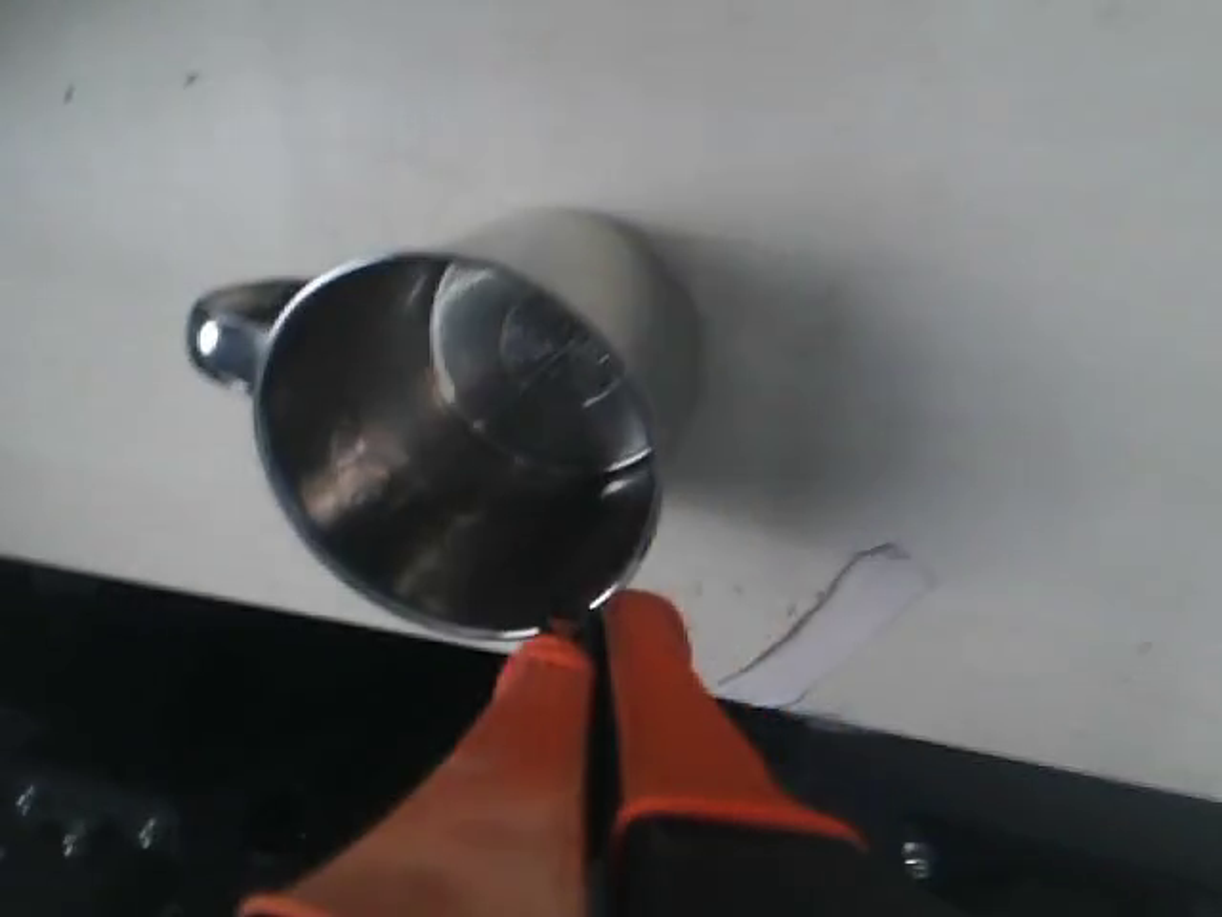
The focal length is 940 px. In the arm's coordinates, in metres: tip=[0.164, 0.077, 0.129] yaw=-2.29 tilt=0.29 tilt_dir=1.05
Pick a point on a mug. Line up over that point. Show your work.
Mug: at (461, 449)
Spot straight below the gripper: (747, 347)
Offset right in the picture ≈ -0.071 m
Offset up in the picture ≈ -0.031 m
Picture right, in the arm's axes = (cos(yaw), sin(yaw)) = (cos(-2.29), sin(-2.29)) = (-0.659, -0.752)
Picture up, in the arm's axes = (-sin(yaw), cos(yaw)) = (0.752, -0.659)
Move = offset right * picture right + offset up * picture up = -0.071 * (-0.659, -0.752) + (-0.031) * (0.752, -0.659) = (0.023, 0.074) m
New position = tip + move = (0.164, 0.077) + (0.023, 0.074) = (0.187, 0.151) m
Distance to move = sqrt(0.023^2 + 0.074^2) = 0.077 m
Already lined up (within 0.02 m)? 0.077 >= 0.02, so no
